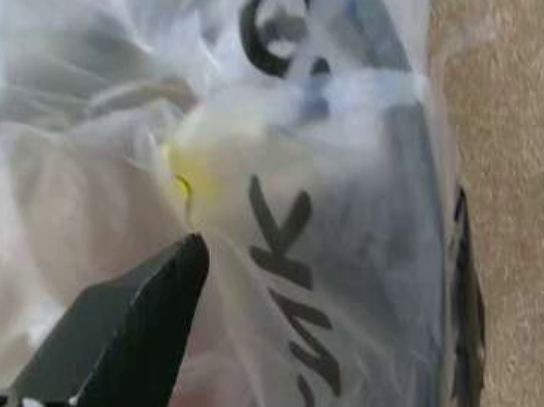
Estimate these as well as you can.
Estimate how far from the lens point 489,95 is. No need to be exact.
36 centimetres
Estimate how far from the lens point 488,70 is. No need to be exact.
37 centimetres
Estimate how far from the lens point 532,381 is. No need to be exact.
31 centimetres
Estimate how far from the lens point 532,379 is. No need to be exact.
31 centimetres
